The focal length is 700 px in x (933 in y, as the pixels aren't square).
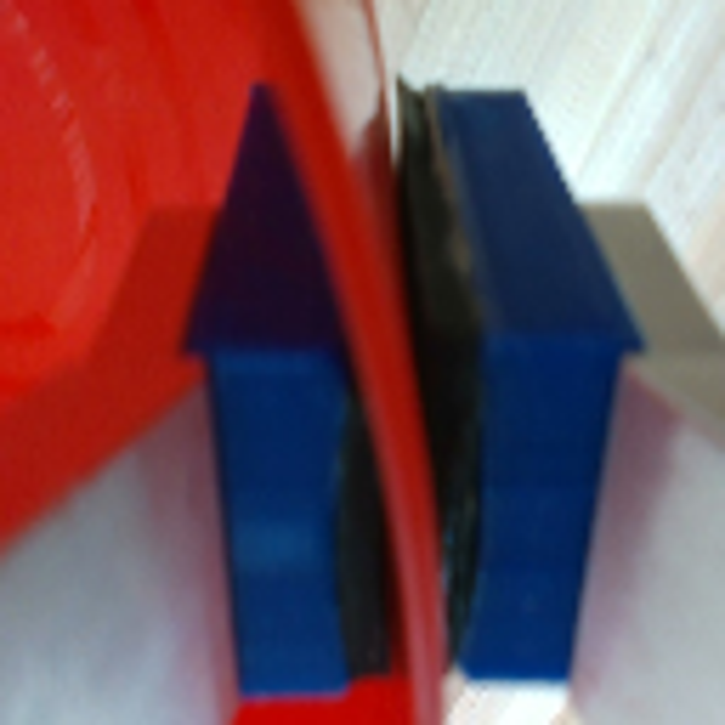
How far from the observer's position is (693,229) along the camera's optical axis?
1.238ft

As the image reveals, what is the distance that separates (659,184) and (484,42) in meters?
0.109

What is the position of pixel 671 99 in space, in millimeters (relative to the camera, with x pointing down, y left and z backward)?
(-99, -155, -355)

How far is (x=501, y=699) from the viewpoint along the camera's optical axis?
1.611ft

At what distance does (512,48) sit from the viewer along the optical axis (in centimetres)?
35.2

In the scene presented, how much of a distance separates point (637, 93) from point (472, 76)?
0.083m

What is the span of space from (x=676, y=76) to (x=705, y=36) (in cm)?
1.8

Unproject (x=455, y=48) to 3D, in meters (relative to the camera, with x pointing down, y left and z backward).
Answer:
(-0.118, -0.046, -0.354)

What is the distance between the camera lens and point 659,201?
1.226 feet

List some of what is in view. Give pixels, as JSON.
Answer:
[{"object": "bowl", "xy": [127, 229]}]

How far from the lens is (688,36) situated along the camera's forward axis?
0.346 meters

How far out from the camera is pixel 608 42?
1.143 feet

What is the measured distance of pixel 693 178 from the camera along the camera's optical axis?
14.49 inches

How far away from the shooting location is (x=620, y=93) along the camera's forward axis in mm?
356
